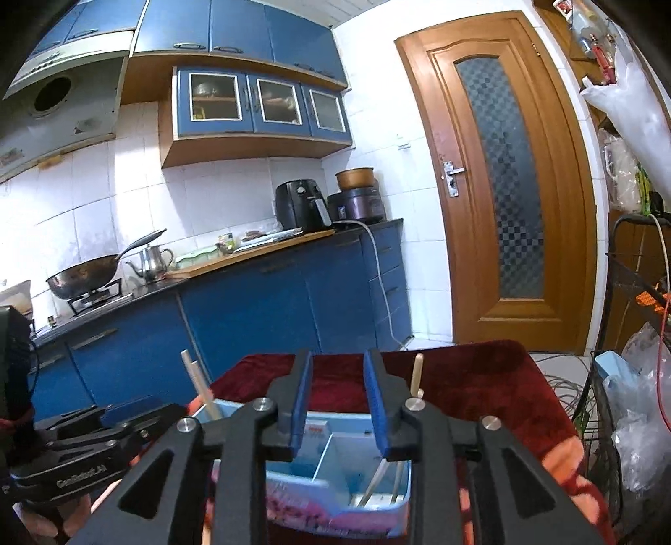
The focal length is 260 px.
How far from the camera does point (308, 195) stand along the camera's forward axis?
1.219m

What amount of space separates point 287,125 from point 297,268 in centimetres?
76.5

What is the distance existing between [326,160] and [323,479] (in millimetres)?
1833

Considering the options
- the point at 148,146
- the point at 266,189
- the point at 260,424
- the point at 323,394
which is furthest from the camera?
the point at 266,189

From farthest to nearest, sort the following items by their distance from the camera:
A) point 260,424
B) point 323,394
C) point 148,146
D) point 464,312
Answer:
point 464,312, point 148,146, point 323,394, point 260,424

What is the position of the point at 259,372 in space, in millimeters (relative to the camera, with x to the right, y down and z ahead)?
(-148, 191, 454)

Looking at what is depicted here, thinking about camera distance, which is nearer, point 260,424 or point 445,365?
point 260,424

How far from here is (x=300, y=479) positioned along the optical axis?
0.118 meters

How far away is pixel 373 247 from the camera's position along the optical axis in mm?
1304

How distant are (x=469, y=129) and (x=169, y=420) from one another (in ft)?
4.648

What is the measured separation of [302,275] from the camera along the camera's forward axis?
0.967 metres

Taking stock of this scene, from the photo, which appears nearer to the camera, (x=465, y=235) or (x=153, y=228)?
(x=153, y=228)

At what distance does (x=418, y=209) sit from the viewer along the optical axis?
139.7cm

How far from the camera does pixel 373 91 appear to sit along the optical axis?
131.4 cm

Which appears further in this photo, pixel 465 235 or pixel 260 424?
pixel 465 235

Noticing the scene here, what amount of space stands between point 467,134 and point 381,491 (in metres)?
1.366

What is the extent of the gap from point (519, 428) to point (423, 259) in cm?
133.1

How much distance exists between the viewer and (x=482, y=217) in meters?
1.100

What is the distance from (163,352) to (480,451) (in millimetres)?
768

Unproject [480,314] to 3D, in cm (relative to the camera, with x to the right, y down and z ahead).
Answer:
(78.9, 21.7, 122.4)

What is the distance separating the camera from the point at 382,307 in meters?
1.374

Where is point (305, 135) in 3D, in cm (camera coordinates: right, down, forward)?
(-16.1, -73.2, 122.7)

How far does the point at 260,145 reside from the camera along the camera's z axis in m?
1.165
